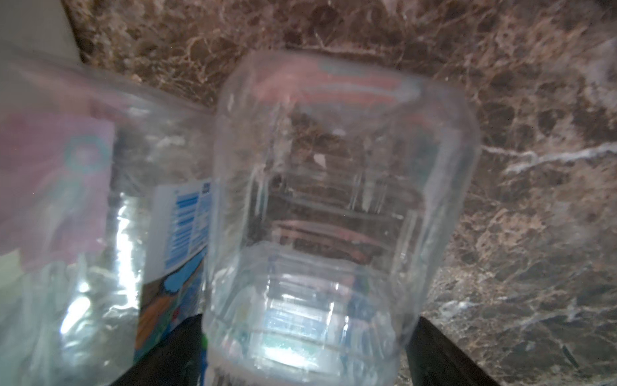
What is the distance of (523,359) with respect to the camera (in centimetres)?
12.1

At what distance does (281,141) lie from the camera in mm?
106

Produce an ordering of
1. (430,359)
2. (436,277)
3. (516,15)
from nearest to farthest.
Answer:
(430,359), (516,15), (436,277)

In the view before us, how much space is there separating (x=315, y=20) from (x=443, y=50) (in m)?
0.054

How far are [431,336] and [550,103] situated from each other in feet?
0.338

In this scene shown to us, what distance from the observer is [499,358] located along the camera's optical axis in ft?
0.401

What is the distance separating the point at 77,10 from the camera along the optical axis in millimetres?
101

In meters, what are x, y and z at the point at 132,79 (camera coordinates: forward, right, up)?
(0.105, -0.084, 0.051)

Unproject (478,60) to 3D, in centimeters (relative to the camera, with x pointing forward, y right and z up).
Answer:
(9.5, 7.0, 5.1)

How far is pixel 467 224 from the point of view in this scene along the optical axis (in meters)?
0.109

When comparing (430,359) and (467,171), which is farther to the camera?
(467,171)

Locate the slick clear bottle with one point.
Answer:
[332,202]

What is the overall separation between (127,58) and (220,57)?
0.148ft

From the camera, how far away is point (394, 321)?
4.59 inches

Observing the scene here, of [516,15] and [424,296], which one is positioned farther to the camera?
[424,296]

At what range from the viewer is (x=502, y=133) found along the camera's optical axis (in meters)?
0.100

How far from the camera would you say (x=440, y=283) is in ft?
0.380
